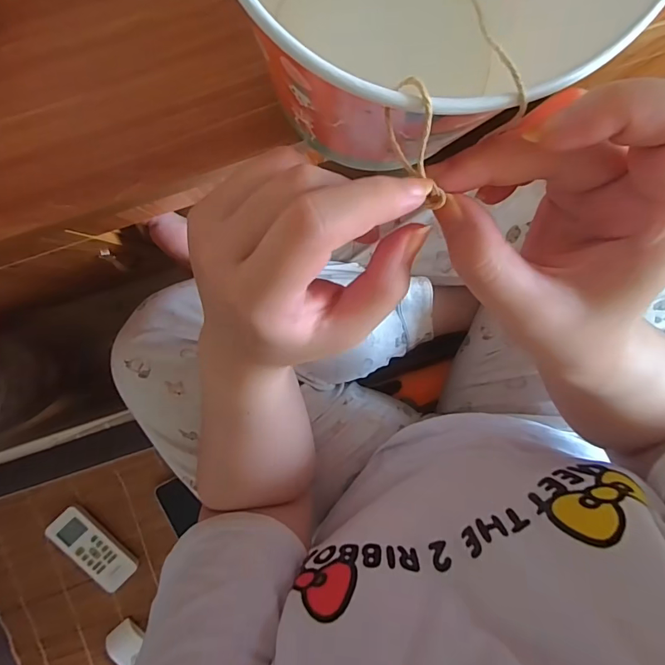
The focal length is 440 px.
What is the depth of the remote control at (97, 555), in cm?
61.3
